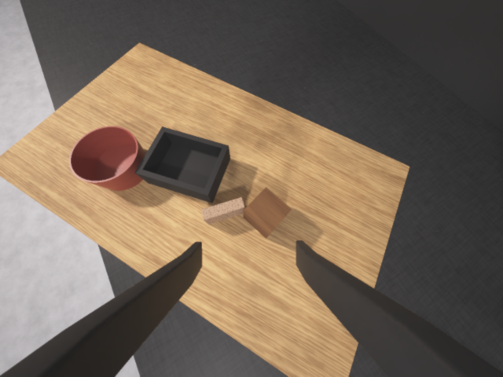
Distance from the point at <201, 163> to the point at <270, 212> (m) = 0.144 m
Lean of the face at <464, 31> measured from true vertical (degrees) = 0 degrees
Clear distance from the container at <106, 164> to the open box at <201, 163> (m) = 0.005 m
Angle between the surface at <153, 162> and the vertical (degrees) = 0 degrees
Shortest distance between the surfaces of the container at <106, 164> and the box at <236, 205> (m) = 0.116 m
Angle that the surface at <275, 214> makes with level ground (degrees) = 0 degrees
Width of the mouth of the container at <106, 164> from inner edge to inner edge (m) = 0.088 m
